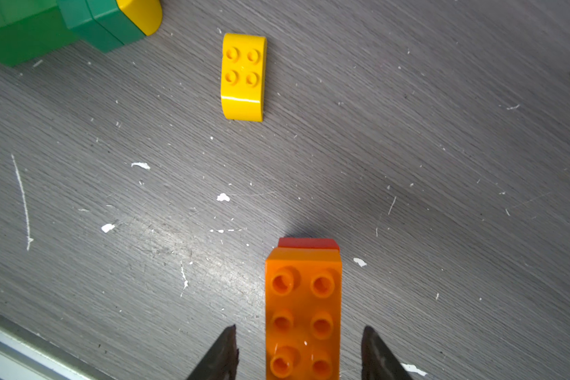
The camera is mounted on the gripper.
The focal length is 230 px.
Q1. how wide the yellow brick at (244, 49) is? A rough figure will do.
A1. around 32 mm

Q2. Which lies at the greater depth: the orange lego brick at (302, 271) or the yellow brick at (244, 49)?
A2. the yellow brick

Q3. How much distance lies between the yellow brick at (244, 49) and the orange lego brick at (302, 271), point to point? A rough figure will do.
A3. around 165 mm

